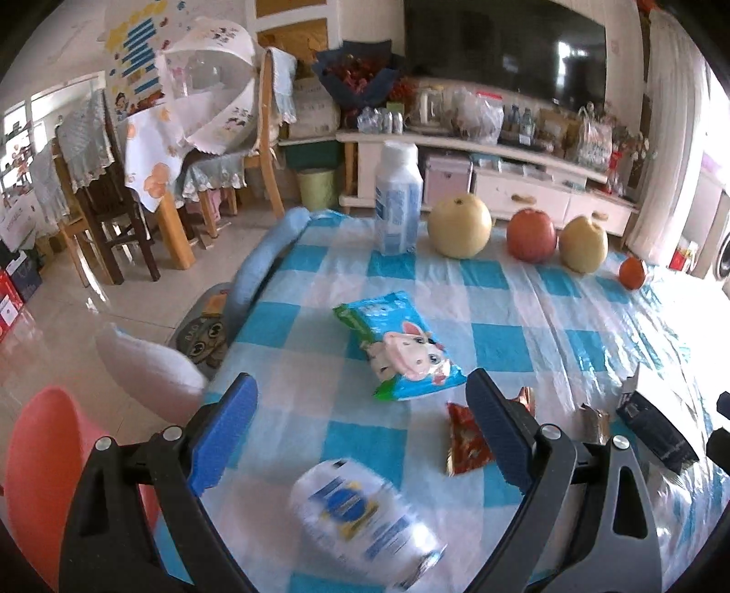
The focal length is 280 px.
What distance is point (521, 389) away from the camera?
0.17 metres

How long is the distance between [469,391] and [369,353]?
0.359 feet

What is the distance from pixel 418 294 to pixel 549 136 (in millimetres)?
1501

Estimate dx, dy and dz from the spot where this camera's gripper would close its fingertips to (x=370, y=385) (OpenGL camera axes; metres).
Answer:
(0.008, -0.032, -0.076)

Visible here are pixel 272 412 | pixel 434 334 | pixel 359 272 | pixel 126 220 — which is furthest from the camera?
pixel 126 220

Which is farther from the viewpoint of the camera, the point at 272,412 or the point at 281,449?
the point at 272,412

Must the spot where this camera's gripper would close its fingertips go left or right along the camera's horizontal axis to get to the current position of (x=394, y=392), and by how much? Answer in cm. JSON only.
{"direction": "right", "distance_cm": 2.3}

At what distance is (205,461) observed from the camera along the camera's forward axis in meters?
0.06

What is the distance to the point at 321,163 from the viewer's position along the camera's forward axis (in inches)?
50.37

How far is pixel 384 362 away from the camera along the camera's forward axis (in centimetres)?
19.0

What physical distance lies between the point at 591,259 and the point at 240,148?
4.307 ft

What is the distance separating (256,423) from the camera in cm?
18.1

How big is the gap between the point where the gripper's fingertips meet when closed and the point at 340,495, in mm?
77

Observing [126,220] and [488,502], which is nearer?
[488,502]

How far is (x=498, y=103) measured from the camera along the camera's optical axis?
92.5 cm

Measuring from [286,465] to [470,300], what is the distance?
0.23m

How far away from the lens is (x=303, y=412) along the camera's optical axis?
0.623 feet

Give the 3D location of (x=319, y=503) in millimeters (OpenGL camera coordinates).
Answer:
(-23, -115, -124)

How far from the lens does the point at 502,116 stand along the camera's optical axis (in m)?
0.95

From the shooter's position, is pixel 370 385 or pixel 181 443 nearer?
pixel 181 443

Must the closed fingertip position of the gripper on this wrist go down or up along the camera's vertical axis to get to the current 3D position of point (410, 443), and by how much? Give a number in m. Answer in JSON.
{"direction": "down", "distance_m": 0.064}

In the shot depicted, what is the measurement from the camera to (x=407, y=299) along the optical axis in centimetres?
25.7

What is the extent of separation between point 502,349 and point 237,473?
0.24 metres

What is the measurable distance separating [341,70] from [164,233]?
1.08 m

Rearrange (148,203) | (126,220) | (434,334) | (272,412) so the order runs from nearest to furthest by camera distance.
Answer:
1. (272,412)
2. (434,334)
3. (148,203)
4. (126,220)

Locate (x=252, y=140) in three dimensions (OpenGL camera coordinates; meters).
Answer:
(-0.481, 0.699, -1.033)

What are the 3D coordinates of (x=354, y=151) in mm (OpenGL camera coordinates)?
(-31, 680, -1174)
